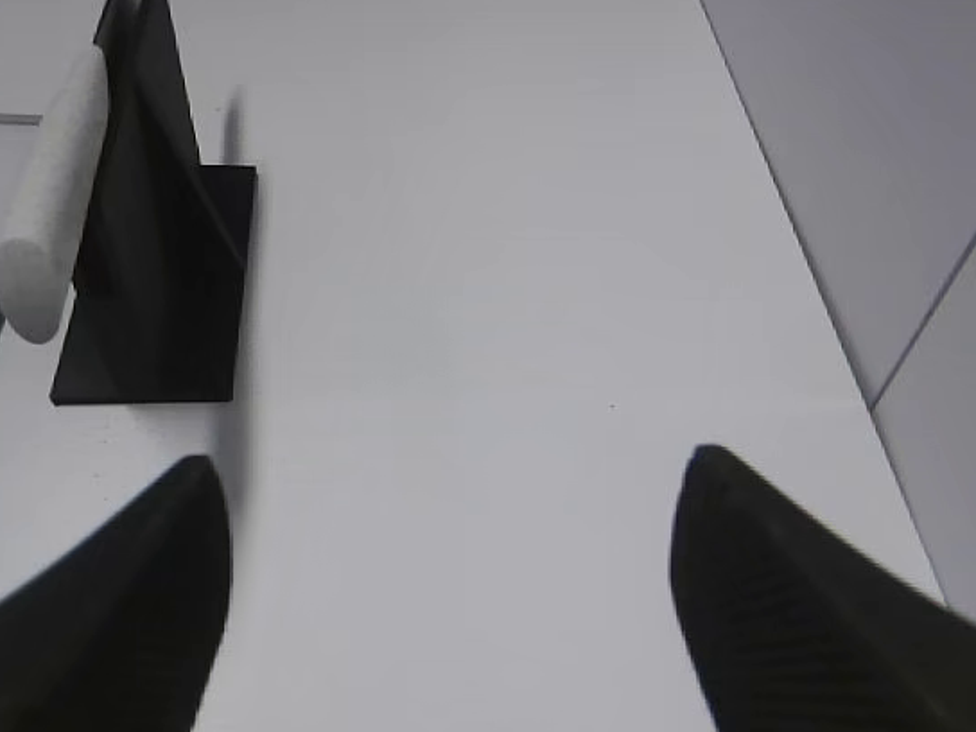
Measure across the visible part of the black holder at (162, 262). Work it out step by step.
Physical size ≈ 17.0 cm
Edges: (140, 402), (179, 56)
Apparent size = √((179 − 140)² + (402 − 56)²) = 348 px
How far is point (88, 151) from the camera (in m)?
0.297
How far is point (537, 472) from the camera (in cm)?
38.9
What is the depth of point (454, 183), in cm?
49.6
